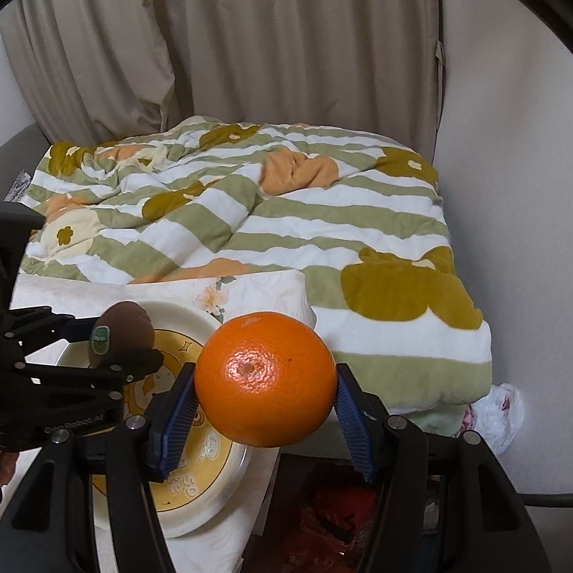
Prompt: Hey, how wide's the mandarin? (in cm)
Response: I'd estimate 5.6 centimeters.

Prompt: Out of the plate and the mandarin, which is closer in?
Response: It looks like the mandarin is nearer.

